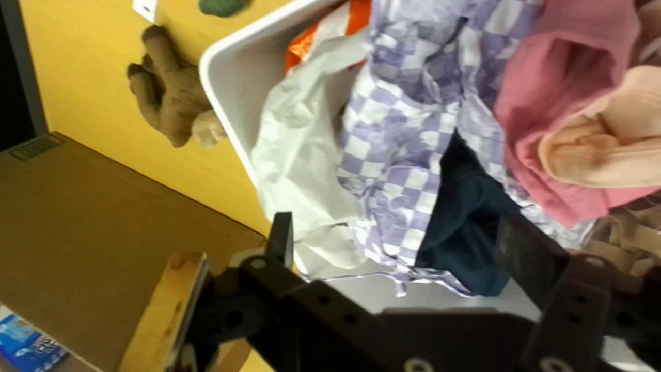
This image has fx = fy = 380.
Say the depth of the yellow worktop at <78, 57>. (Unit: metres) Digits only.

0.570

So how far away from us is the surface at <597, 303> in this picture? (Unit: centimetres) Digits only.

8.6

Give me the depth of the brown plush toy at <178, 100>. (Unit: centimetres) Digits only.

43.5

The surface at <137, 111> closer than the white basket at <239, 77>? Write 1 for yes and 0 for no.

0

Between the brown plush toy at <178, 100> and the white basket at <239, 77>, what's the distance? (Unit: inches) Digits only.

6.9

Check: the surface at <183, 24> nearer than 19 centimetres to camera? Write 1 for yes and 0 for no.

0

